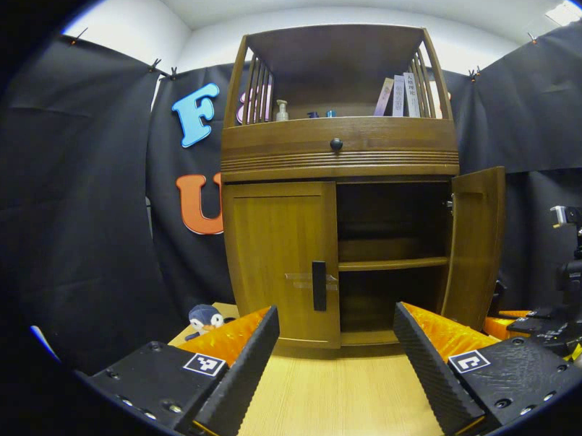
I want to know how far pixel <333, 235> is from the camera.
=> 474 mm
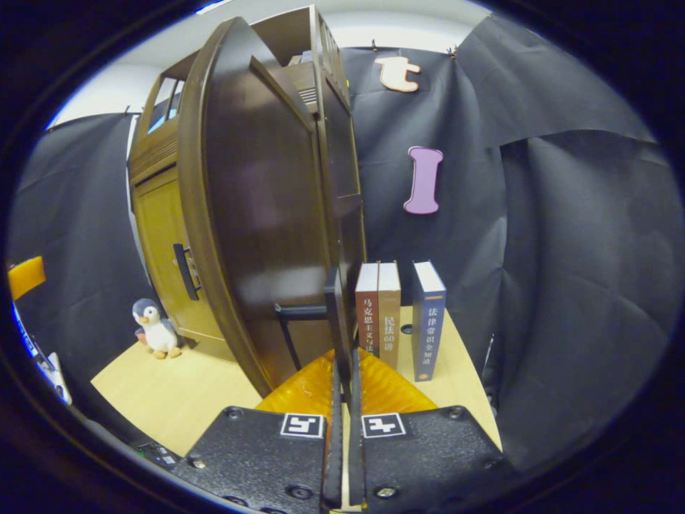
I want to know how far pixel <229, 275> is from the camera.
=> 86 mm
